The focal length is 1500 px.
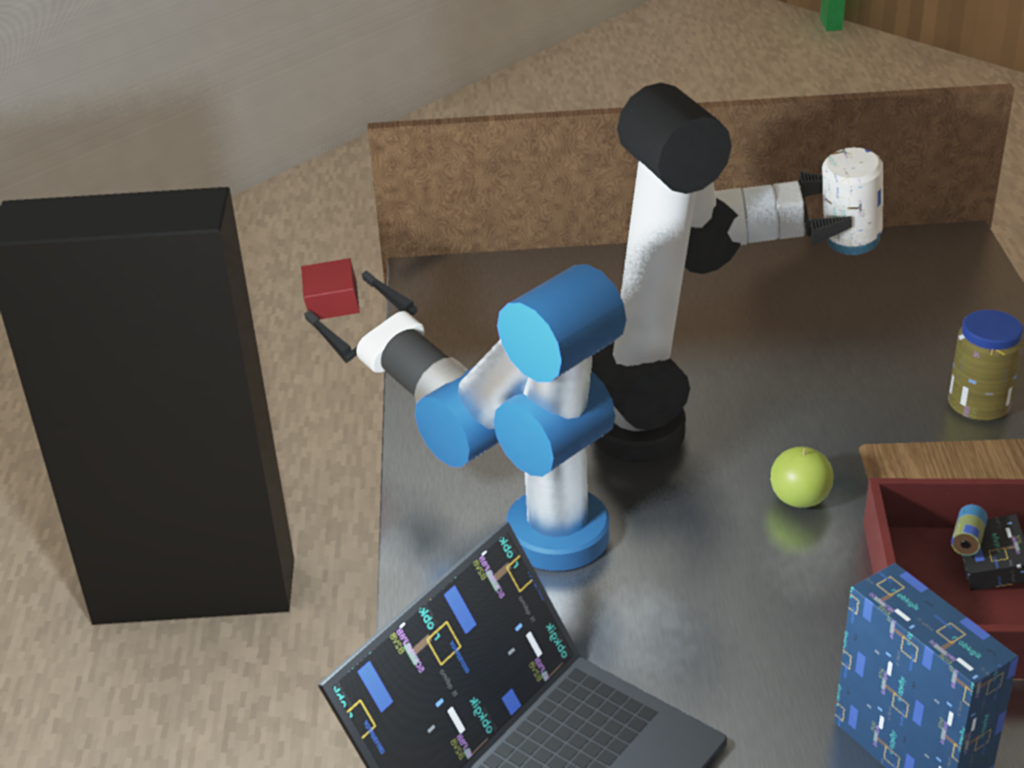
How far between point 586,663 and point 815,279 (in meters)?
0.902

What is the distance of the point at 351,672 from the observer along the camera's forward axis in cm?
151.7

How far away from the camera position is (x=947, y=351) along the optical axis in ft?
7.189

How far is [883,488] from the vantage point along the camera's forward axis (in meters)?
1.850

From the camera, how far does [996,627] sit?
1643mm

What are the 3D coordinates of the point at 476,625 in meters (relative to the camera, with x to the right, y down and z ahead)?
(-0.039, 0.262, 1.628)

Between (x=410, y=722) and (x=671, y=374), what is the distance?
2.051 feet

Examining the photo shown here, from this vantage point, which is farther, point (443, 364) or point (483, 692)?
point (443, 364)

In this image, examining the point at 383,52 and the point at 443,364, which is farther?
the point at 383,52

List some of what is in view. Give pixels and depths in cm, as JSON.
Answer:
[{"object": "block", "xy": [330, 288], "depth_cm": 200.5}]

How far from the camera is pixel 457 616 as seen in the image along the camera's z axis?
63.53 inches

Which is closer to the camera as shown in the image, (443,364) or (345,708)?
(345,708)

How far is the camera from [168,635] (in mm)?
2738

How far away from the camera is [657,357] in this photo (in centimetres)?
195.2

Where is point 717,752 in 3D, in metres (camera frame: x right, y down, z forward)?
(0.220, 0.394, 1.603)

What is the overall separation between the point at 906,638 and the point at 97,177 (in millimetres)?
2778

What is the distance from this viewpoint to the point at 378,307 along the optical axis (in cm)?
359.4

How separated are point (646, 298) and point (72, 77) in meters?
2.161
